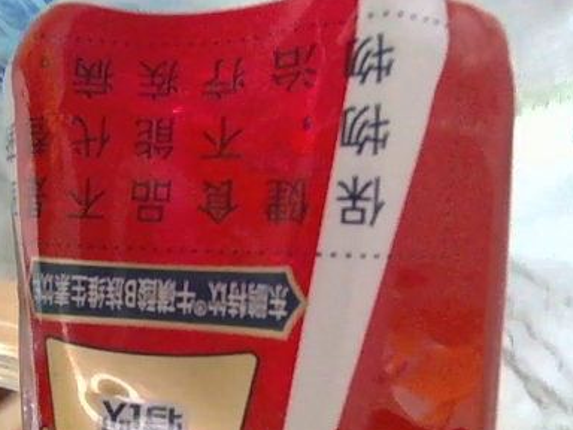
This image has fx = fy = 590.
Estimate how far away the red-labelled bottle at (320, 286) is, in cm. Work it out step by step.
Real size ≈ 4.7 cm
Endpoints: (20, 286), (505, 286)
Apparent size = 505 - 20 = 485 px
Distance from the camera = focal length * real size / apparent size = 590 * 4.7 / 485 = 5.7 cm
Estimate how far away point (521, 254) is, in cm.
14.5
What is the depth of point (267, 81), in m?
0.053
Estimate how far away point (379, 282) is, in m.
0.051
